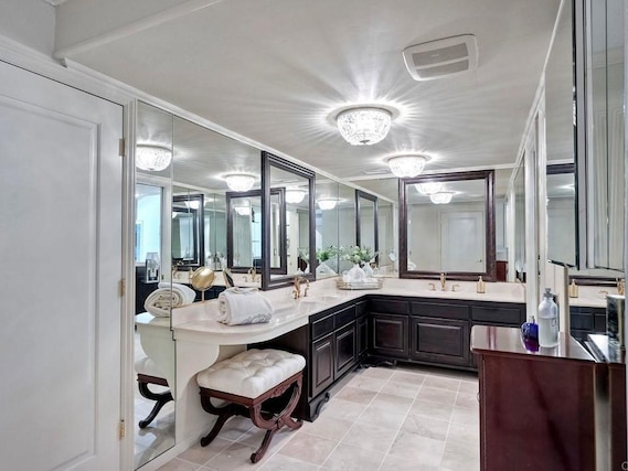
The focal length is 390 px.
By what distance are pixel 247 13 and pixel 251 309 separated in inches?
71.1

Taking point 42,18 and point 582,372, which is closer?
point 582,372

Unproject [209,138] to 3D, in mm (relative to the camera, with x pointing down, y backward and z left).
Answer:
(-702, -2791, 758)

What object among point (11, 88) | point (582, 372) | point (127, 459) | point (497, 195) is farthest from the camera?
point (497, 195)

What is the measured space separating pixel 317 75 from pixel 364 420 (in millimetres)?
2454

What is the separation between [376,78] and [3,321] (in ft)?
6.65

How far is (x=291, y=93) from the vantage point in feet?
7.20

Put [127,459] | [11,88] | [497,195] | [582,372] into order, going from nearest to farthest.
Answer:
[582,372]
[11,88]
[127,459]
[497,195]

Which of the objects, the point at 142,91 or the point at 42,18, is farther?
the point at 142,91

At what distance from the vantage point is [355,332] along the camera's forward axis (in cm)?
396

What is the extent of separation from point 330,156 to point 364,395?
2204 mm

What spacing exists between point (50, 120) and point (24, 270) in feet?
2.24

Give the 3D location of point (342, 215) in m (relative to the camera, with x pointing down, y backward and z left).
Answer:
(-0.25, -4.89, -0.36)

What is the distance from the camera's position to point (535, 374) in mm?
1441

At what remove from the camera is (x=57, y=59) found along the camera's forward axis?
176 centimetres

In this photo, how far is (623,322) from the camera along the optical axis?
1147 millimetres

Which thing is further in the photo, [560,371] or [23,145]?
[23,145]

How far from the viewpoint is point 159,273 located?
2.34 meters

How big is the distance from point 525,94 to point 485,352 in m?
1.55

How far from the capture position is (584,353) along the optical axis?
141 cm

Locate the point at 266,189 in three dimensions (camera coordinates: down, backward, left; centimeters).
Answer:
(-41, -338, 42)

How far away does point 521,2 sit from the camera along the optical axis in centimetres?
141

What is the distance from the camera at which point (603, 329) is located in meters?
1.41
